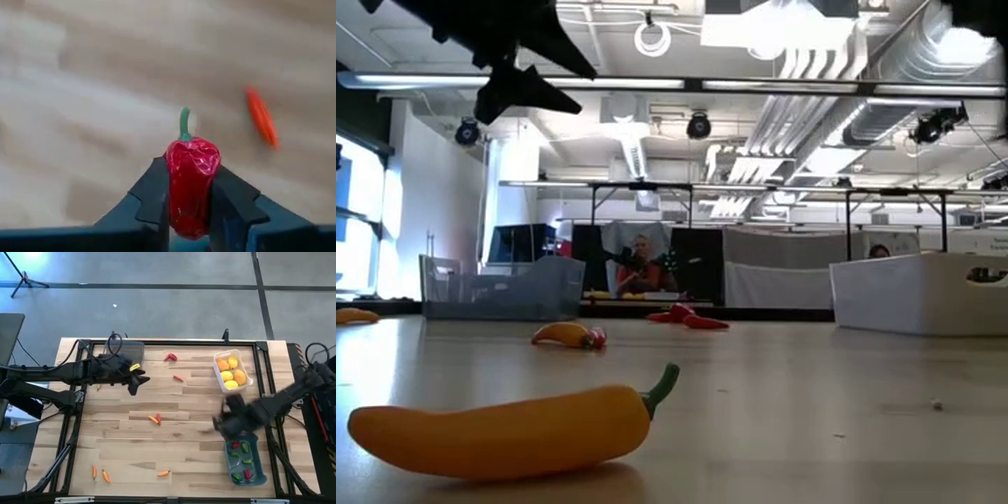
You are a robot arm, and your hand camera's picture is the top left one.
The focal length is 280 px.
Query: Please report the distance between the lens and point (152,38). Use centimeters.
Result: It's about 25.3 centimeters away.
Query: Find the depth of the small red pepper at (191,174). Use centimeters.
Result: The camera is 9.0 centimeters from the small red pepper at (191,174).
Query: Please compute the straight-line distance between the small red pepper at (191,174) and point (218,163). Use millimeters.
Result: That's roughly 12 millimeters.
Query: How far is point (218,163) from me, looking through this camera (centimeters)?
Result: Somewhere near 9.6 centimeters.
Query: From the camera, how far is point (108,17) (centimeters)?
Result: About 25.5 centimeters from the camera.
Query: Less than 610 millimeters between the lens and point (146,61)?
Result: yes
